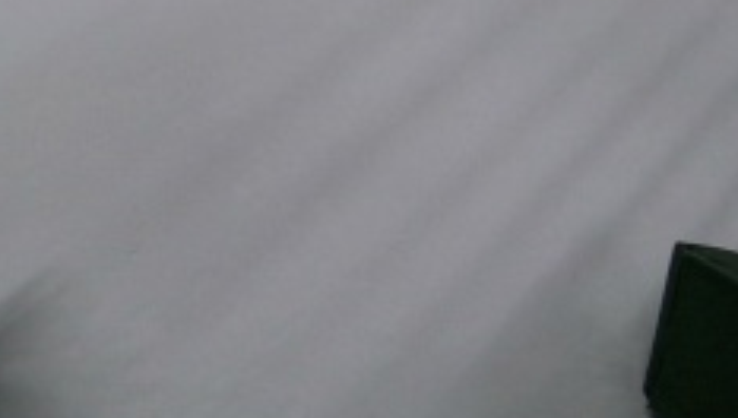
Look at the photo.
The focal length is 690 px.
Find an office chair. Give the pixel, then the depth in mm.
I don't see any office chair in this image.
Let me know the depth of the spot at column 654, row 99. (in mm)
129 mm.
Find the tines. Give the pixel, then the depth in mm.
I don't see the tines anywhere in the frame.
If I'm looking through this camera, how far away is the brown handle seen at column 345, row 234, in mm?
This image doesn't seem to have a brown handle in it.
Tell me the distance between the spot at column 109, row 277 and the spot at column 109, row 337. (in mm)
Straight line: 9 mm.
